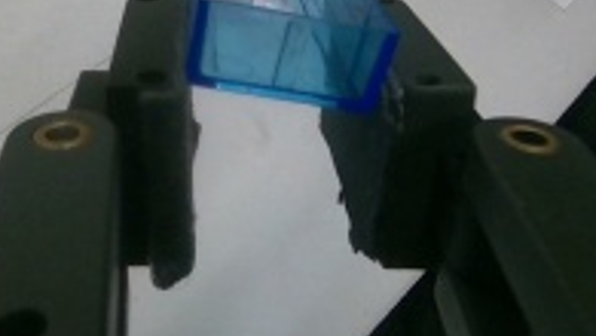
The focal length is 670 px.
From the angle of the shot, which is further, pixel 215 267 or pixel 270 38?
pixel 215 267

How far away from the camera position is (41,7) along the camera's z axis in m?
0.194

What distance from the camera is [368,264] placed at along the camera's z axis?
7.57 inches

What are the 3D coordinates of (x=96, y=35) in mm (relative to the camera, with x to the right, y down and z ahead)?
(-62, -41, 196)

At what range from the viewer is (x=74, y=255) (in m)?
0.060

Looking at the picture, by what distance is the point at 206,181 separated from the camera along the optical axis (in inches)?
7.41

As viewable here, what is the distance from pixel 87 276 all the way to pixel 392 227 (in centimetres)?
4.9

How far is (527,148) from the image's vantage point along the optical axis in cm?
8.2

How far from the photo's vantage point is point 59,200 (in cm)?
6.6

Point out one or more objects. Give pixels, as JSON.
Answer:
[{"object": "clear blue stamp cap", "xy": [279, 13]}]

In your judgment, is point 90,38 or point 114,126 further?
point 90,38

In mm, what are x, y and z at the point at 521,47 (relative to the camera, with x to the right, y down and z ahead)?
(76, -42, 236)

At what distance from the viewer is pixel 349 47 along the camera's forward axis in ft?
0.294

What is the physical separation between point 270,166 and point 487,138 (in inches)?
4.58

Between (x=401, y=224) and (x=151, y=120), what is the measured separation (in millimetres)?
38

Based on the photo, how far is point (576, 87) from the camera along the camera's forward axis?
0.771 feet

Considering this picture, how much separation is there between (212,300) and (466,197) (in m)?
0.106

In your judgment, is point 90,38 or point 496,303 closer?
point 496,303
